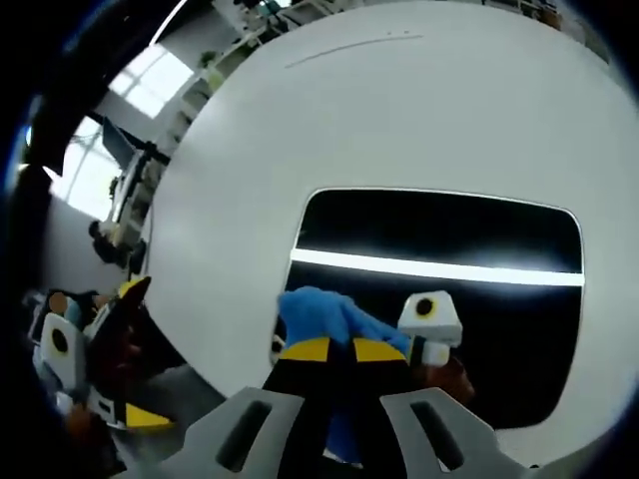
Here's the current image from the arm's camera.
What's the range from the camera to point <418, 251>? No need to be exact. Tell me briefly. Around 127 mm.
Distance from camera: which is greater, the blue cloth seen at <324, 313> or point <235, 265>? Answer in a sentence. Point <235, 265> is the farther one.
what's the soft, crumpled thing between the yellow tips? a blue cloth
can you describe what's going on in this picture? a gripper with yellow-tipped jaws is at a blue cloth over a shiny black panel on a white table, with another gripper off to the left and bright windows in the background.
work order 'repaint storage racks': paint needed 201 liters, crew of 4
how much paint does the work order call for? 201 liters
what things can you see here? gripper jaws, blue cloth, black glossy panel, white table, windows
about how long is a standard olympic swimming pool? an olympic swimming pool is 50 meters long.
